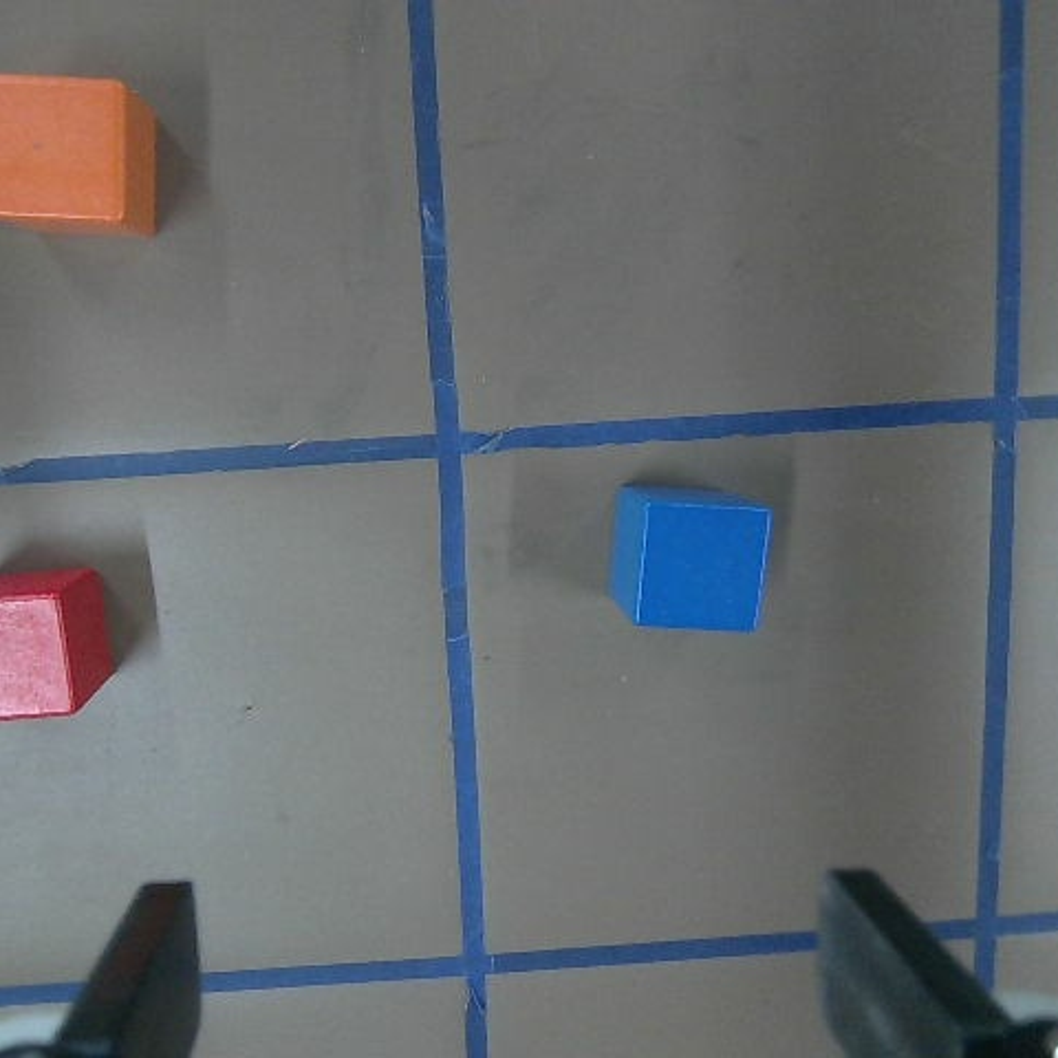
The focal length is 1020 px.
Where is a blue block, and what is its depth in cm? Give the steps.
Position in the image: (688, 545)
Opposite edges: (614, 552), (765, 566)
Size in pixels = √((765 − 614)² + (566 − 552)²) = 152 px
Actual size ≈ 6.1 cm
Distance from the camera = focal length × actual size / size in pixels = 1020 × 6.1 / 152 = 40.9 cm
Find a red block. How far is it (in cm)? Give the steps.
Position in the image: (27, 651)
Opposite edges: (15, 575), (36, 717)
Size in pixels = √((36 − 15)² + (717 − 575)²) = 144 px
Actual size ≈ 5.8 cm
Distance from the camera = focal length × actual size / size in pixels = 1020 × 5.8 / 144 = 41.1 cm
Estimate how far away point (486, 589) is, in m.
0.44
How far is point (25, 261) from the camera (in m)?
0.41
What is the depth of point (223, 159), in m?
0.41
